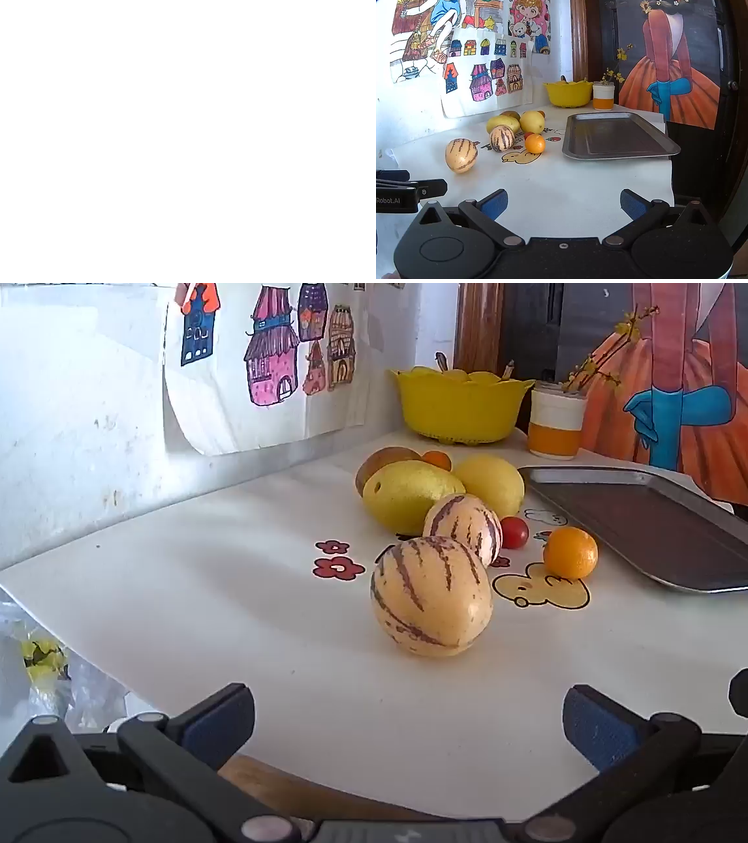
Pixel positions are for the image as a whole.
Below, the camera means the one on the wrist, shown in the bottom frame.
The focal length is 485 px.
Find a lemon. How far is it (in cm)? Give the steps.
Location: (490, 483)
Edge pixels: (463, 459), (522, 503)
Size in the image = sqrt((522 - 463)^2 + (503 - 459)^2) = 74 px
Real size: about 5.6 cm
Distance from the camera = focal length * real size / size in the image = 485 * 5.6 / 74 = 36.7 cm
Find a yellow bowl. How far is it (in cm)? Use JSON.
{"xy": [461, 403], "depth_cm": 61.7}
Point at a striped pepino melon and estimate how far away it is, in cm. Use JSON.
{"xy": [431, 596], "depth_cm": 19.0}
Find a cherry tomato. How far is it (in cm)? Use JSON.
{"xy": [514, 534], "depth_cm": 33.3}
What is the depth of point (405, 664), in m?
0.209
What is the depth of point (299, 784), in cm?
14.6
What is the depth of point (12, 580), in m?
0.171
